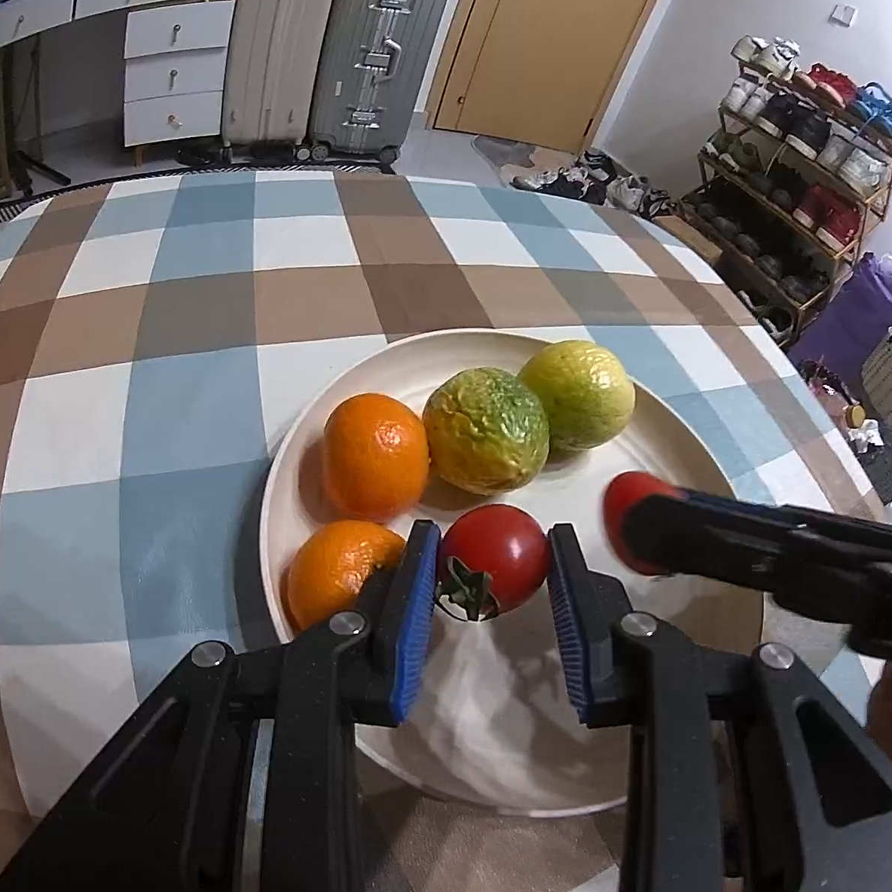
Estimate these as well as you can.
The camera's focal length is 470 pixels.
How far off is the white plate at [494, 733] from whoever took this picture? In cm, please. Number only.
12.6

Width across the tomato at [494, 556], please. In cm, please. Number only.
2.8

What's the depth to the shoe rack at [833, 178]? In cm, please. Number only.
99.2

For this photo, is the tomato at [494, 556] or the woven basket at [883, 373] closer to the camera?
tomato

